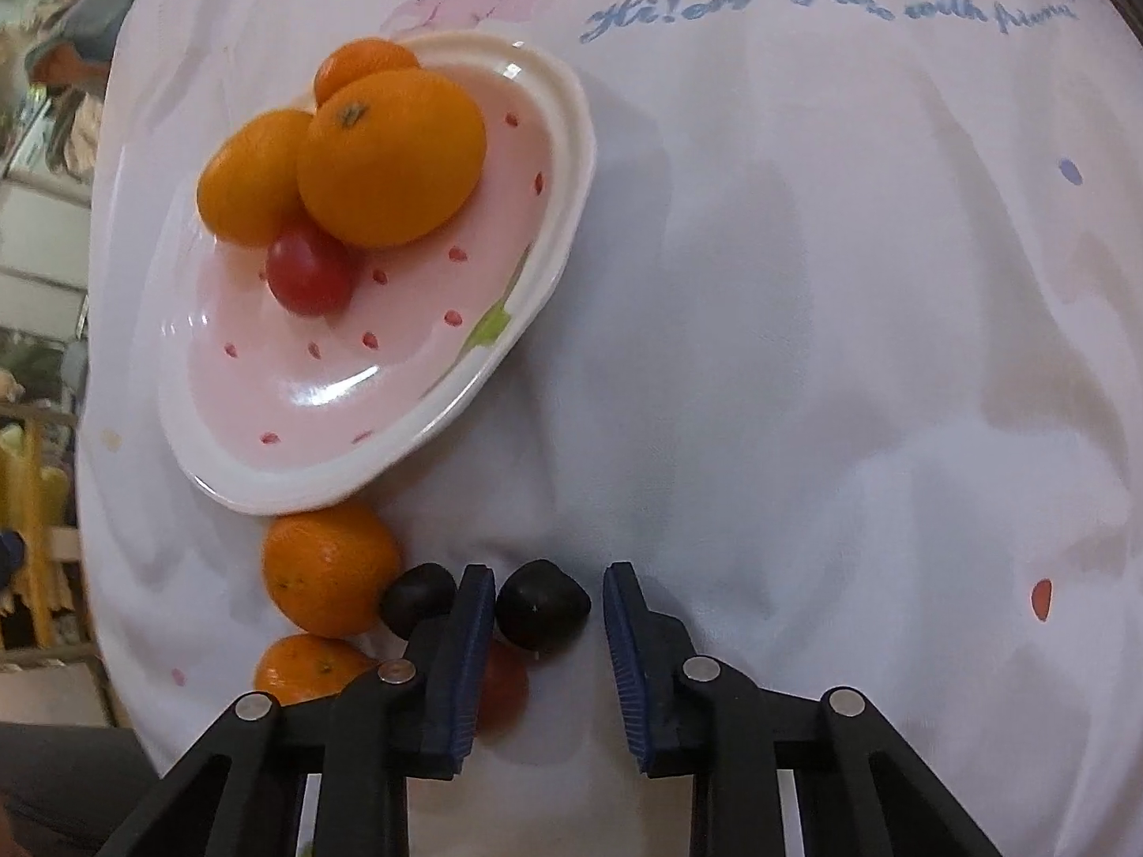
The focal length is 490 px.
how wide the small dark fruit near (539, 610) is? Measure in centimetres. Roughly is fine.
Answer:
2 centimetres.
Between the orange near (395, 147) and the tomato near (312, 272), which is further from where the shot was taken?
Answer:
The tomato.
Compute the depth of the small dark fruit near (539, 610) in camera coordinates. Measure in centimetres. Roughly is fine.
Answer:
11 centimetres.
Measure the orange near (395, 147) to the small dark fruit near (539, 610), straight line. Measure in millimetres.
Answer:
127 millimetres.
